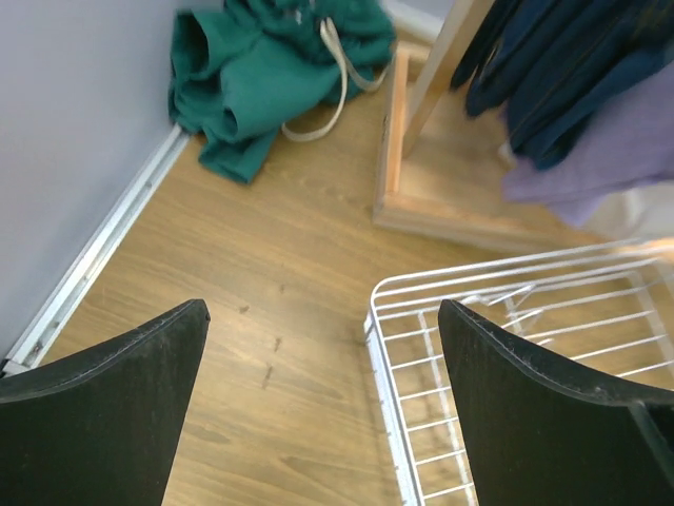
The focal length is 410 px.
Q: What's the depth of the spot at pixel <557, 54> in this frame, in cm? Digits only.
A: 25.4
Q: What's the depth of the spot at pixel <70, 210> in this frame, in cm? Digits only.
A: 39.9
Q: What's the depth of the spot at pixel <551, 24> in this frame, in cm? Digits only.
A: 25.5
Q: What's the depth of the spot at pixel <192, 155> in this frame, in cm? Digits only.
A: 47.5
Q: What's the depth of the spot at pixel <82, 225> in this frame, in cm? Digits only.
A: 42.6
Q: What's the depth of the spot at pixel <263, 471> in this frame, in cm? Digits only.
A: 37.8
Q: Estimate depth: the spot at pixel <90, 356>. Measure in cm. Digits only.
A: 9.2
